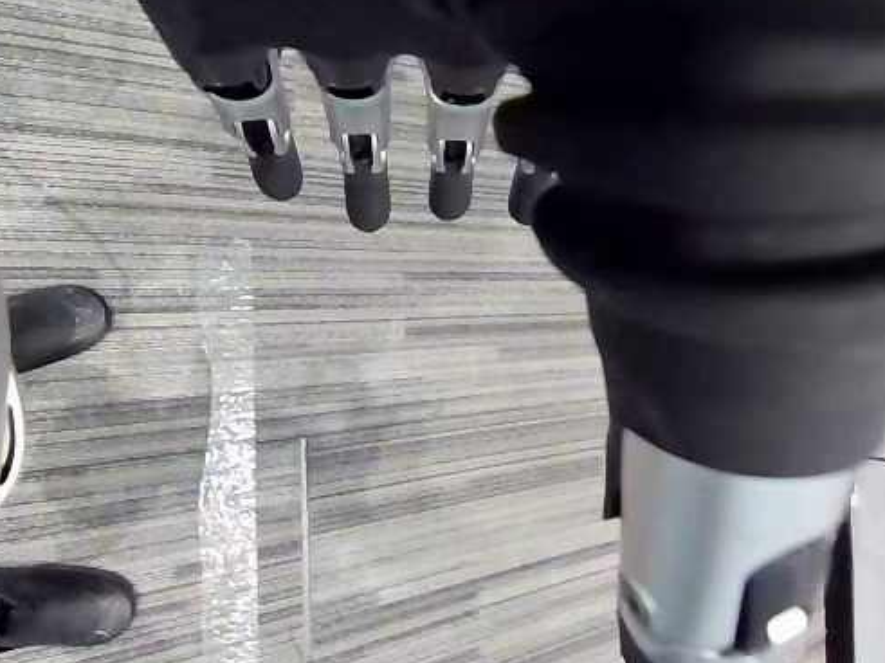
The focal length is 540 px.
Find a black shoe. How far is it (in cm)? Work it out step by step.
Pixel: (58, 321)
Endpoints: (48, 287), (68, 356)
Size in pixels = √((68 - 48)² + (356 - 287)²) = 72 px
Real size ≈ 6.8 cm
Distance from the camera = focal length × real size / size in pixels = 540 × 6.8 / 72 = 51.0 cm
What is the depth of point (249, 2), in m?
0.08
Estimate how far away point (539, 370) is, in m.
0.79
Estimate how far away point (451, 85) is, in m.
0.14
